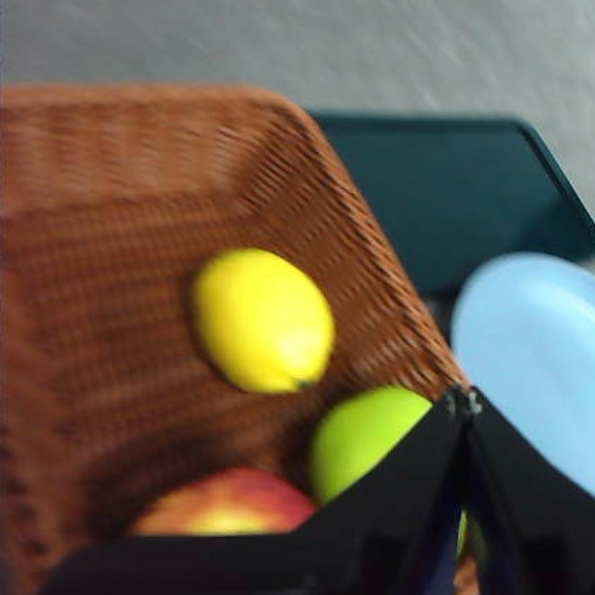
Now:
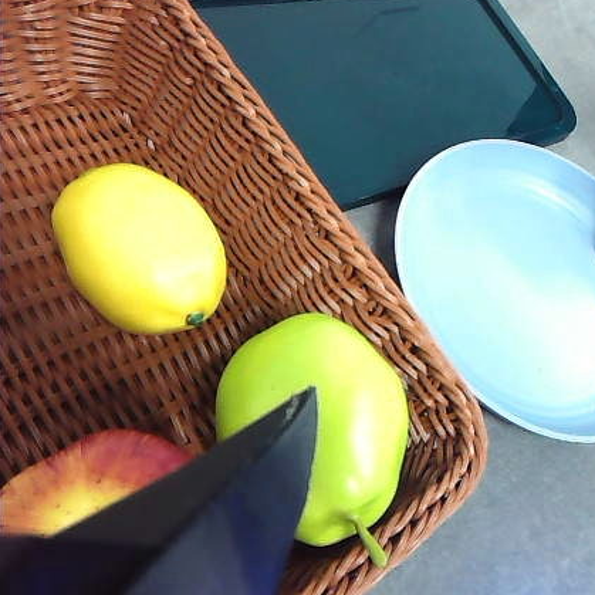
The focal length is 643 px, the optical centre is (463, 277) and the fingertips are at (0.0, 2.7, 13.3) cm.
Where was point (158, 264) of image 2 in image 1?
[283, 335]
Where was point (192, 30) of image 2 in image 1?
[321, 151]
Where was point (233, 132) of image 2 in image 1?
[342, 234]
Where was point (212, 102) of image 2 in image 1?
[328, 208]
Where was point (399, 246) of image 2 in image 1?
[456, 339]
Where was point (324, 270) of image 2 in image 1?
[403, 353]
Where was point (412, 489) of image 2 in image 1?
[467, 553]
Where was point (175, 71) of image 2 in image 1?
[300, 181]
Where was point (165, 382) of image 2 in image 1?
[260, 436]
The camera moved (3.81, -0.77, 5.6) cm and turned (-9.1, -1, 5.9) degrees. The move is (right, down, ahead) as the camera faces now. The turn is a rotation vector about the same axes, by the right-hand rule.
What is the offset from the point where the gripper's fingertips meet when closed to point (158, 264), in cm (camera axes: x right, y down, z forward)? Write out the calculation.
In image 1: (283, 335)
Lens distortion: small
Without the rotation = (283, 335) rotated by (9.1, 1, -5.9) degrees = (297, 250)
Disparity in x = 297 − 158 = 139 px
Pixels from centre = 297 − 463 = -166 px
Depth = (focal length × move right − pixels from centre × move ahead) / disparity = (643 × 3.81 − (-166) × 5.6) / 139 = (2449.83 − (-929.6)) / 139 = 3379.43 / 139 = 24.3 cm
Right of the camera = (x − centre x) × depth / focal length = (158 − 463) × 24.3 / 643 = -11.5 cm
Down from the camera = (y − centre y) × depth / focal length = (264 − 277) × 24.3 / 643 = -0.5 cm
From the fingertips = (right, down, depth) − fingertips = (-11.5, -0.5, 24.3) − (0.0, 2.7, 13.3) = (-11.5, -3.2, 11.0) cm
Between the fingers? no
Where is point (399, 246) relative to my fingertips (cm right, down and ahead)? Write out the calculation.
In image 1: (456, 339)
Lens distortion: small
Without the rotation = (456, 339) rotated by (9.1, 1, -5.9) degrees = (468, 237)
Disparity in x = 468 − 399 = 69 px
Pixels from centre = 468 − 463 = 5 px
Depth = (focal length × move right − pixels from centre × move ahead) / disparity = (643 × 3.81 − 5 × 5.6) / 69 = (2449.83 − 28) / 69 = 2421.83 / 69 = 35.1 cm
Right of the camera = (x − centre x) × depth / focal length = (399 − 463) × 35.1 / 643 = -3.5 cm
Down from the camera = (y − centre y) × depth / focal length = (246 − 277) × 35.1 / 643 = -1.7 cm
From the fingertips = (right, down, depth) − fingertips = (-3.5, -1.7, 35.1) − (0.0, 2.7, 13.3) = (-3.5, -4.4, 21.8) cm
Between the fingers? no
